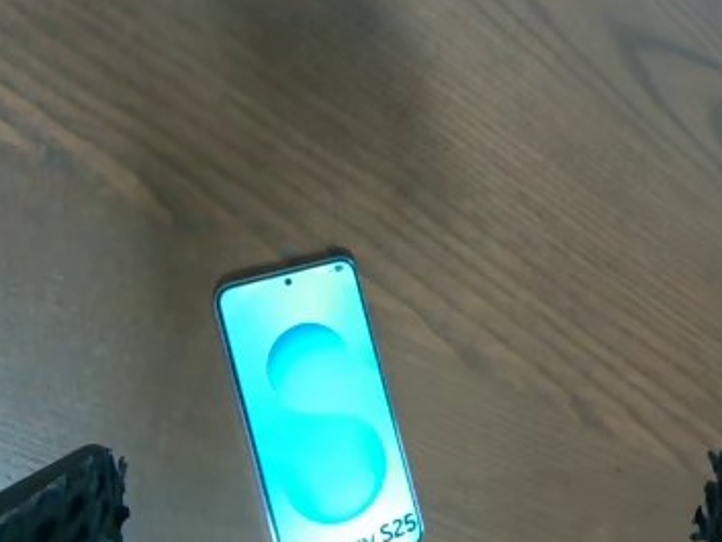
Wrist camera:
[request] fingertips to the phone at column 291, row 311 under 10 centimetres?
1: Yes 2: No
[reply] 2
